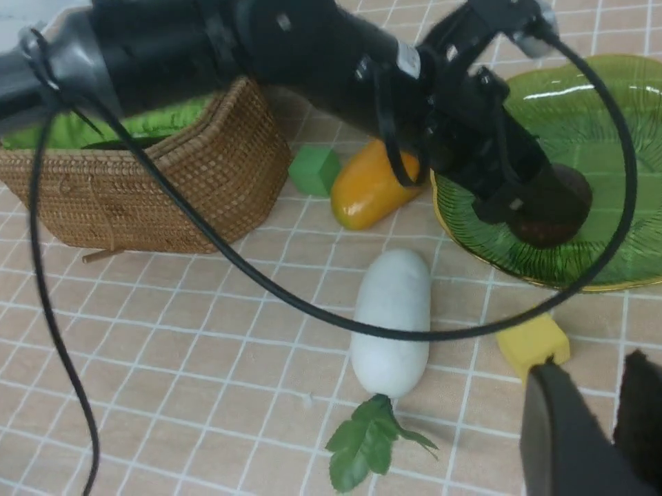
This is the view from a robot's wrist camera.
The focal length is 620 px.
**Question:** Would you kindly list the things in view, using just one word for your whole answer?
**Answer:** Assorted

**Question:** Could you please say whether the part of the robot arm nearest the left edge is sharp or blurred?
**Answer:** It looks blurred

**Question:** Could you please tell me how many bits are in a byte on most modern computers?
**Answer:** Eight bits

**Question:** please estimate depth for the orange-yellow mango at [369, 187]
Answer in cm. Tell me briefly.
**Answer:** The depth is 52.9 cm.

**Question:** Depth of the wicker basket at [203, 178] from the viewer? Answer in cm. Tell me briefly.
**Answer:** About 54.0 cm.

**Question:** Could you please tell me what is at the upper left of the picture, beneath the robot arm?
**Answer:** It is a brown woven basket with something bright green inside.

